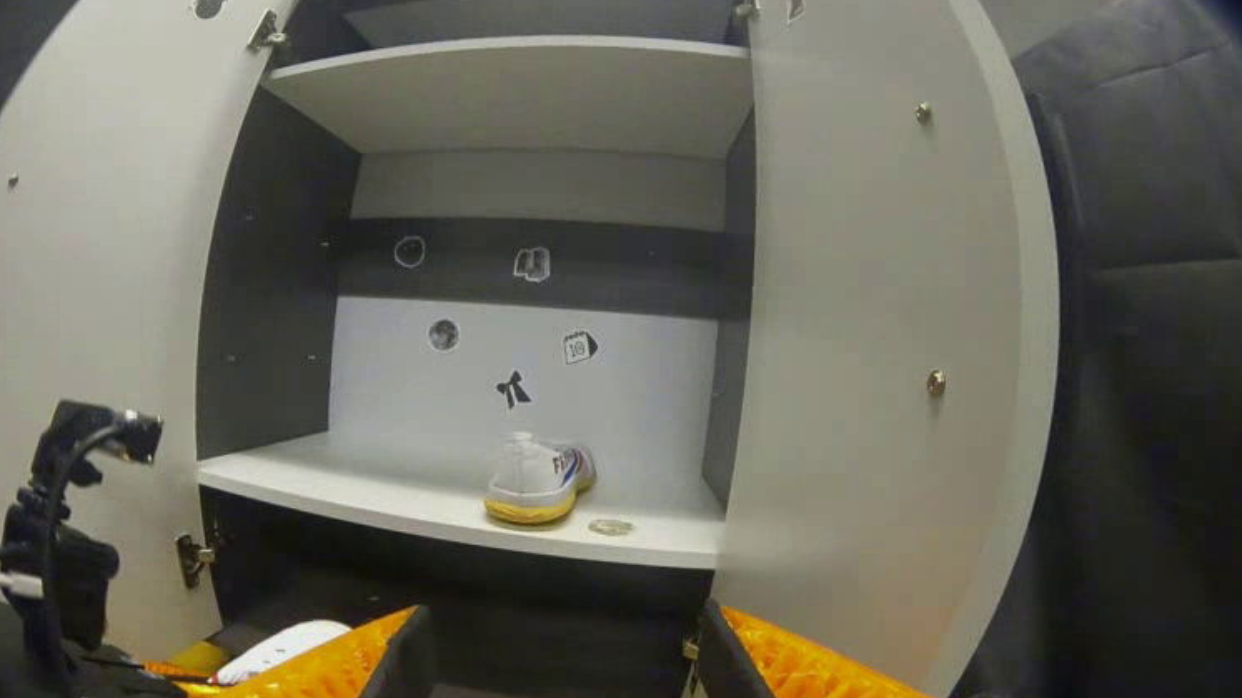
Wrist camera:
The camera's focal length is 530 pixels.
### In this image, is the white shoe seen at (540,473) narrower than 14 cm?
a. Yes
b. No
a.

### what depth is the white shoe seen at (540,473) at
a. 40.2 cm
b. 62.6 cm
a.

